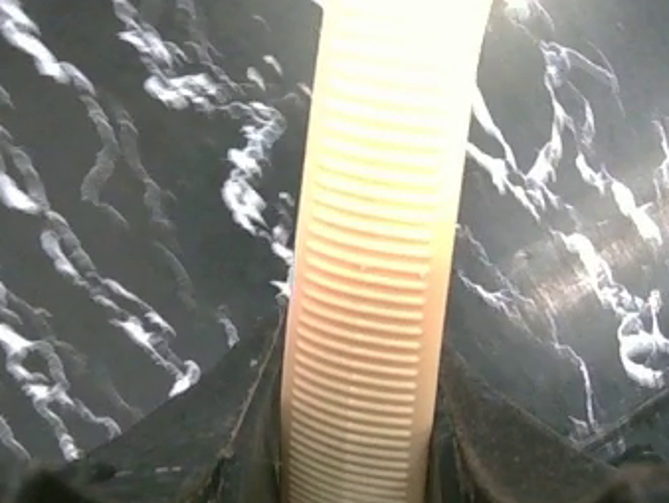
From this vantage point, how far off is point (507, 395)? 41.5 centimeters
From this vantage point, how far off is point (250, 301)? 42.0 centimeters
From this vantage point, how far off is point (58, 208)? 42.2 centimeters
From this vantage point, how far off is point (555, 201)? 40.2 centimeters
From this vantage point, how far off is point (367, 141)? 9.3 centimeters
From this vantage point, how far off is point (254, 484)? 9.3 centimeters
